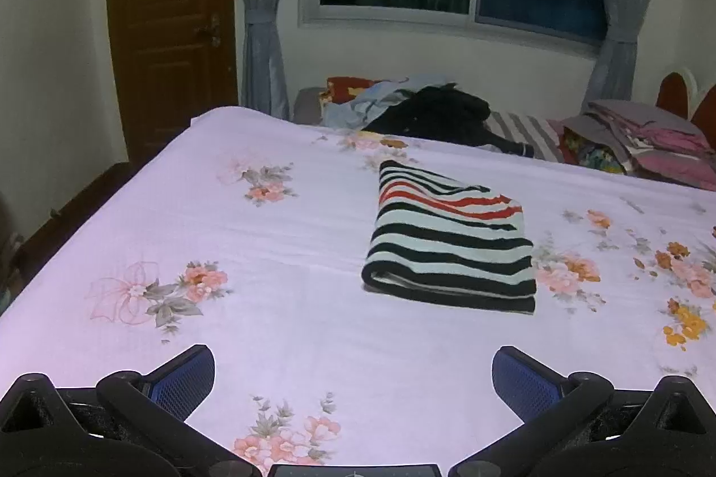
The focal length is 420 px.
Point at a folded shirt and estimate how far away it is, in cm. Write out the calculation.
Pixel: (450, 240)
Endpoints: (374, 225), (533, 252)
Apparent span = sqrt((533 - 374)^2 + (252 - 225)^2) = 161 px
Real span ≈ 21.8 cm
Depth = focal length * real span / apparent span = 420 * 21.8 / 161 = 56.9 cm
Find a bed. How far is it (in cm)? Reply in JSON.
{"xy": [254, 326], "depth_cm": 44.3}
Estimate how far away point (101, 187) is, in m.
2.220
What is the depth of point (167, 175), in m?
0.655
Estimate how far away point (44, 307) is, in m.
0.417
